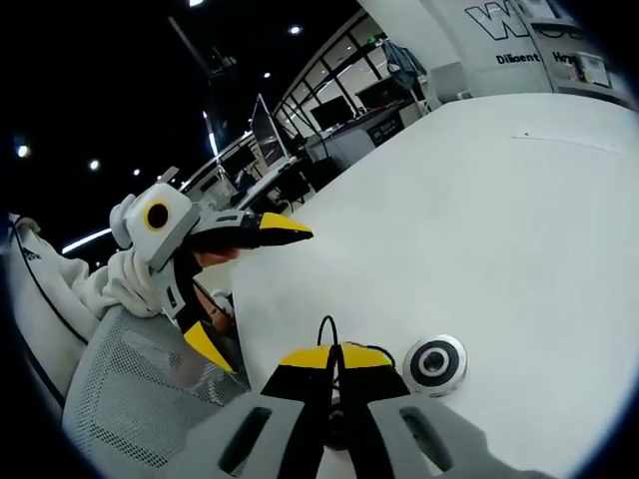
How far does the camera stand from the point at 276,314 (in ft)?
0.86

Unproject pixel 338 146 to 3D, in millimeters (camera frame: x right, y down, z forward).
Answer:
(108, -1091, 2154)

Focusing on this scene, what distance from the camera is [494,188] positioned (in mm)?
202

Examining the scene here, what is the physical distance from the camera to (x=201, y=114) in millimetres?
2994

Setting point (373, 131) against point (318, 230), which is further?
point (373, 131)

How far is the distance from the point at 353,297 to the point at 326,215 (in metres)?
0.24

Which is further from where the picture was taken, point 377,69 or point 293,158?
point 377,69

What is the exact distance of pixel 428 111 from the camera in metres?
1.76

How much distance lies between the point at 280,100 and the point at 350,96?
209.2 centimetres

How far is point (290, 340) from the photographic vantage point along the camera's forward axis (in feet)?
0.70

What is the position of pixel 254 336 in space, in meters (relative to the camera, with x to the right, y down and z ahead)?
(-0.100, 0.122, 0.251)

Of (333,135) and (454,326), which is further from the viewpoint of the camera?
(333,135)

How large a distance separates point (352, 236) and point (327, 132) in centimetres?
256.1

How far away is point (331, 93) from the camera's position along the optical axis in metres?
3.46

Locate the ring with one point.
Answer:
[451,365]

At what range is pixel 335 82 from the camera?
317.1cm

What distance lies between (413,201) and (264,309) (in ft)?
0.89

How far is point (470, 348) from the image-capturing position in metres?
0.11
